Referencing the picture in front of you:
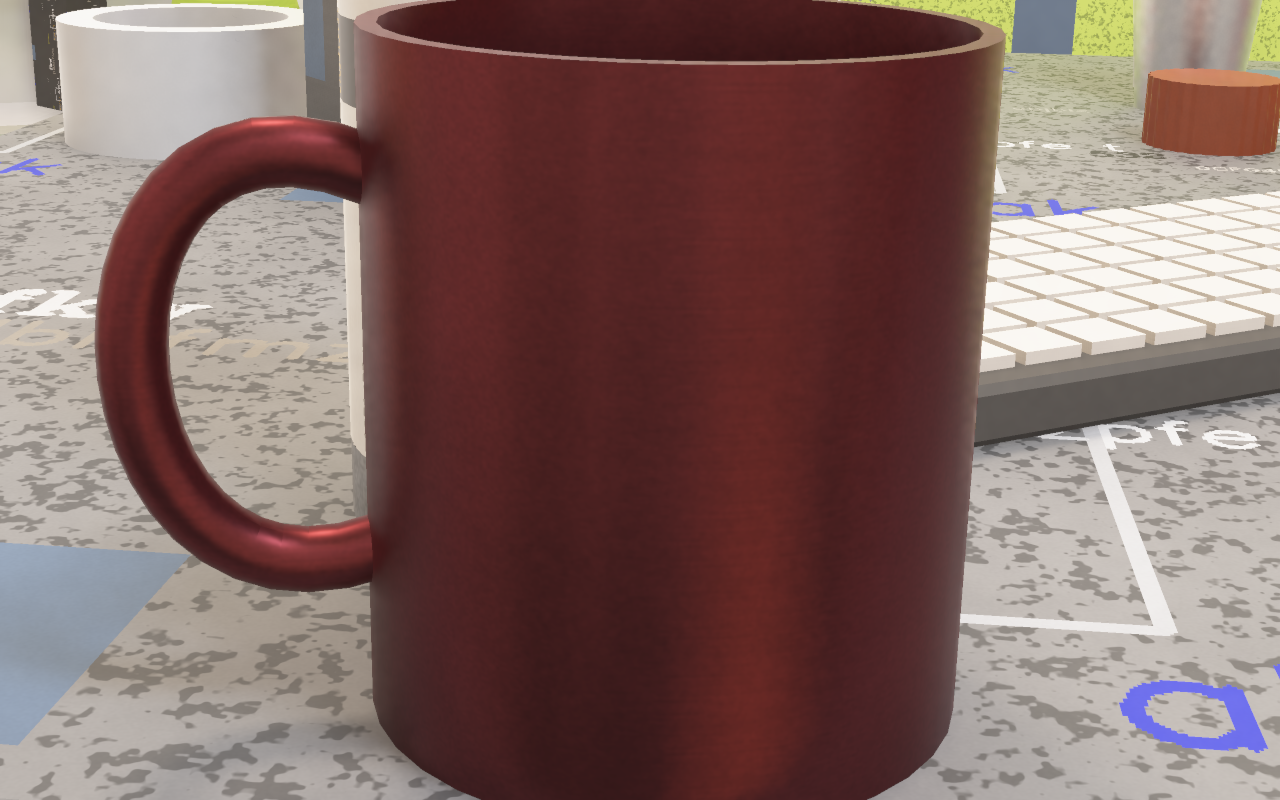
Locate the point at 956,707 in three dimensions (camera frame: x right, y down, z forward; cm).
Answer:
(4.8, 4.7, 27.8)

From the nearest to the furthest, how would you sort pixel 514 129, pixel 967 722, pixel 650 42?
pixel 514 129
pixel 967 722
pixel 650 42

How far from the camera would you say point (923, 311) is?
0.234 meters

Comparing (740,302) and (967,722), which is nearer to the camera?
(740,302)

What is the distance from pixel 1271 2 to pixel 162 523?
1.001m

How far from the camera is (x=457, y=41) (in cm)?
27.9

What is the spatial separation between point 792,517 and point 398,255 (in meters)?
0.061

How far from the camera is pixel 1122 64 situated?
40.17 inches

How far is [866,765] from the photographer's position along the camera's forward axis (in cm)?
25.0

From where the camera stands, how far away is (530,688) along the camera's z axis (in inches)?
9.46

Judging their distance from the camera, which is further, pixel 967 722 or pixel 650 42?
pixel 650 42

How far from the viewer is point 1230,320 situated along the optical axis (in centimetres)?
43.3

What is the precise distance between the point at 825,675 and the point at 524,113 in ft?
0.273

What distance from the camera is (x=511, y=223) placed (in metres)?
0.222

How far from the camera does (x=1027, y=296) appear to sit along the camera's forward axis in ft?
1.479

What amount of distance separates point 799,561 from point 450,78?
75mm

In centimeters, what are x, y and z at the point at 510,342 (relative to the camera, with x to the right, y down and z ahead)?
(-1.6, -0.7, 22.7)

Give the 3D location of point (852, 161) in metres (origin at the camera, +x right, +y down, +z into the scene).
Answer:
(0.026, -0.029, 0.220)

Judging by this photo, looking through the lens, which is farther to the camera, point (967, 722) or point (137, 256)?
point (967, 722)

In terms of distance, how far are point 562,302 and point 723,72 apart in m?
0.034

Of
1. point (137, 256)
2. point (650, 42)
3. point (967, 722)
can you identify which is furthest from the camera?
point (650, 42)

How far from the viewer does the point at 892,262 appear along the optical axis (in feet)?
0.747

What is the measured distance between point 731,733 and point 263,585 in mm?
73
